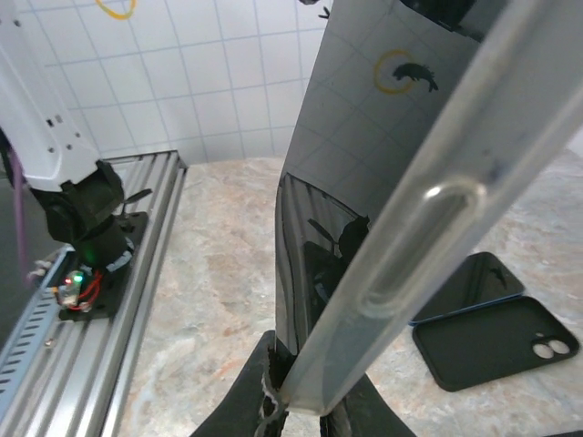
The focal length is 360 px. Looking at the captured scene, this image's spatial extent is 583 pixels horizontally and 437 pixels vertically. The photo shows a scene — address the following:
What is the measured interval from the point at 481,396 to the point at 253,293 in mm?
260

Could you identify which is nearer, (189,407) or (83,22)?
(189,407)

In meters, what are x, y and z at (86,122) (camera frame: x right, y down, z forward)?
(-0.408, -0.189, 0.690)

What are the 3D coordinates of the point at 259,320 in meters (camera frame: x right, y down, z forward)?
(-0.041, 0.116, 0.407)

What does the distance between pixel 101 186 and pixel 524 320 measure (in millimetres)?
498

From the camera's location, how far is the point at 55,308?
446mm

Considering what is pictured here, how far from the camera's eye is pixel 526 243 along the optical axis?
468mm

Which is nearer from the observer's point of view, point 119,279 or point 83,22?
point 119,279

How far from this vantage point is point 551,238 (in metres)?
0.472

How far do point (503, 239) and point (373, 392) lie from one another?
19.49 inches

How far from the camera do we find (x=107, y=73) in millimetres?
638

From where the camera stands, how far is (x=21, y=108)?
1.083 feet

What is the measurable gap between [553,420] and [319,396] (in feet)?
1.158

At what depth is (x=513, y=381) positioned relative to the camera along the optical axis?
332 mm

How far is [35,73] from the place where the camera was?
1.110ft

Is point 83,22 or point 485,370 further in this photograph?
point 83,22

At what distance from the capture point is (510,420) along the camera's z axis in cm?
30.7
